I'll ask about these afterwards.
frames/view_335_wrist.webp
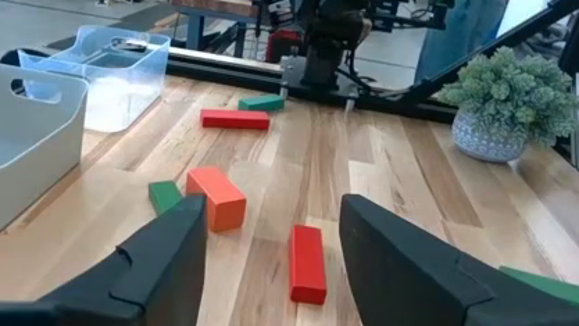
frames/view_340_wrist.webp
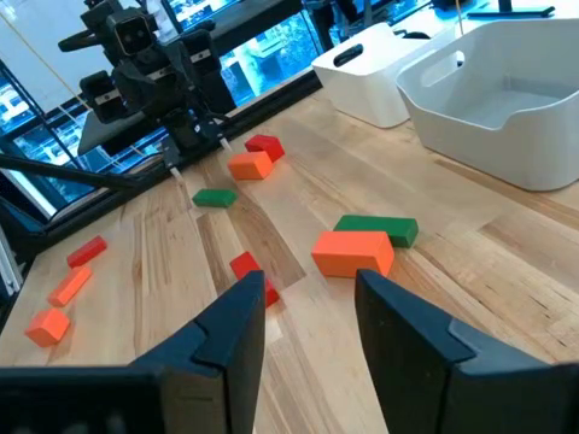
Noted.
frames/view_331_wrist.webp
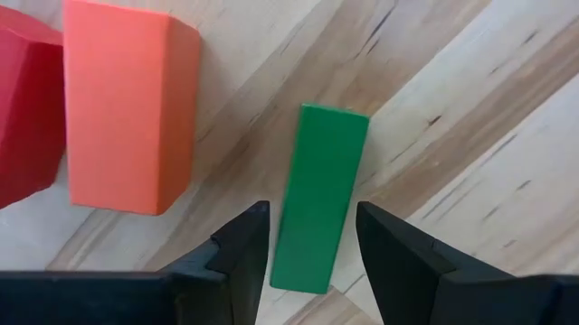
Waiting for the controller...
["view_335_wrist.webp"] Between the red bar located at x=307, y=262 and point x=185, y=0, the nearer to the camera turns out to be the red bar located at x=307, y=262.
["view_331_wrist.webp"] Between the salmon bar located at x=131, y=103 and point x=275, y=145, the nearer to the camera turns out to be the salmon bar located at x=131, y=103.
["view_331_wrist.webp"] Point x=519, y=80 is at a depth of 10 centimetres.
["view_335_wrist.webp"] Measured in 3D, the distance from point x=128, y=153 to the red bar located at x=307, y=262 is 24 centimetres.
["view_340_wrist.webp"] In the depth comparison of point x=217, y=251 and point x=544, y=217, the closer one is point x=544, y=217.
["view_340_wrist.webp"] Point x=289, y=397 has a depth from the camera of 28 centimetres.
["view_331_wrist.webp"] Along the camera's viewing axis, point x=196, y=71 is 10 centimetres out.
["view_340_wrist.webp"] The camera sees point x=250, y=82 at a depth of 343 centimetres.
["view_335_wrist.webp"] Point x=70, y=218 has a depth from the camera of 36 centimetres.
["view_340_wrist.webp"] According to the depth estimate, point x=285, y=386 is 28 centimetres from the camera.
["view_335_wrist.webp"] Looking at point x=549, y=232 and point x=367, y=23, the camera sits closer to point x=549, y=232.
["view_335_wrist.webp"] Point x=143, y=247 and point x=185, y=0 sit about 166 centimetres from each other.
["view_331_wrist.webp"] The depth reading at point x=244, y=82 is 10 centimetres.
